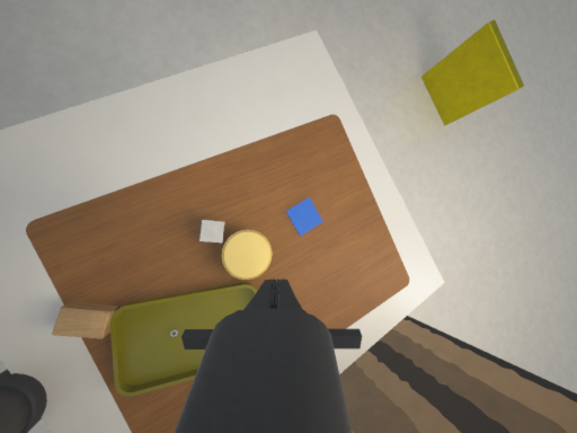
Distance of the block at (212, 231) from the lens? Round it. 36 centimeters
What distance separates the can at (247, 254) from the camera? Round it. 37 centimeters
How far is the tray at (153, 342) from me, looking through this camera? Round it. 35 centimeters
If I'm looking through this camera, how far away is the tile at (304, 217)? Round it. 43 centimeters
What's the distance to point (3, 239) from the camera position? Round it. 31 centimeters
